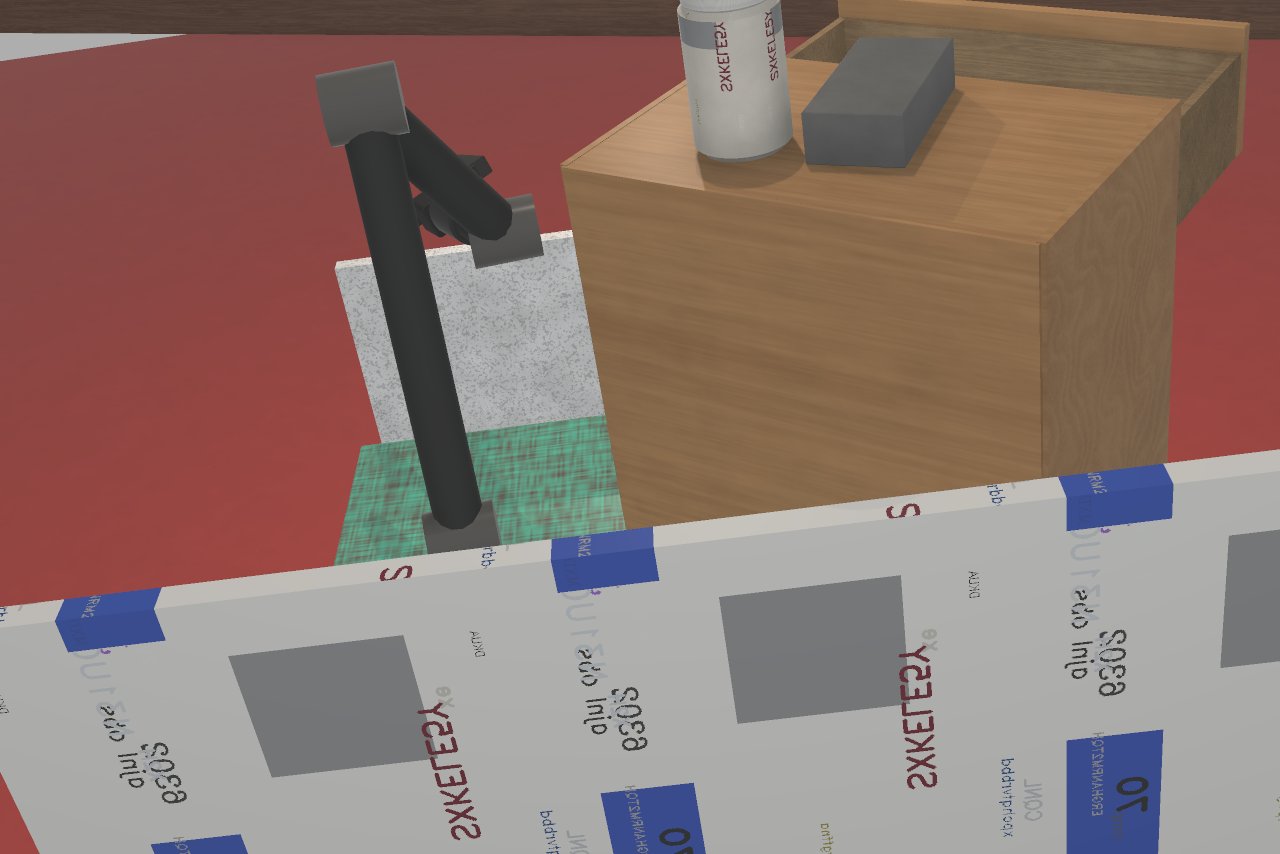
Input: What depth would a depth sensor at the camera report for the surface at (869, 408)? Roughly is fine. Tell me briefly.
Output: Approximately 127 cm.
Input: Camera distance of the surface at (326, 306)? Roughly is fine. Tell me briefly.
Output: It's 396 cm away.
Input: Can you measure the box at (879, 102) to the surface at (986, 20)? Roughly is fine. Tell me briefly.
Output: Close to 35 cm.
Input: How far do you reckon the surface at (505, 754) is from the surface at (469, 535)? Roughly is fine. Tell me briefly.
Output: My estimate is 57 cm.
